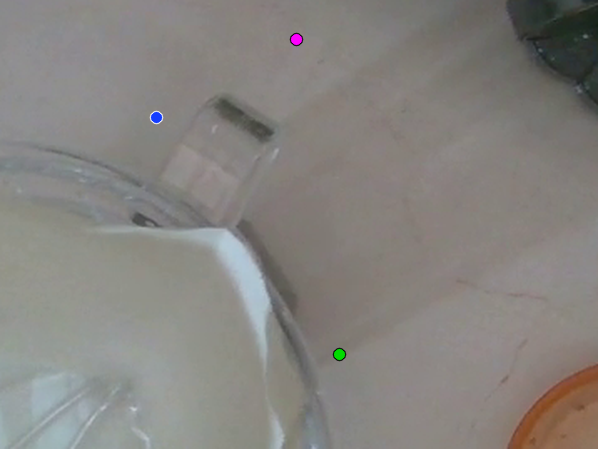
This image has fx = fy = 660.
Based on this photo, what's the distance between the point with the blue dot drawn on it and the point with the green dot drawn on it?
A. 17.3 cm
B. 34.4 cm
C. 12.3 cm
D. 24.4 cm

C.

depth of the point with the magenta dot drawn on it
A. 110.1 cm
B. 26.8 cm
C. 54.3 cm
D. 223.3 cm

B.

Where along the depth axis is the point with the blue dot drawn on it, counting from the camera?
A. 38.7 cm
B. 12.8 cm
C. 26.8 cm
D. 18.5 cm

C.

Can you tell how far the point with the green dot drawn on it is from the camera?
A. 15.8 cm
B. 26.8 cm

B.

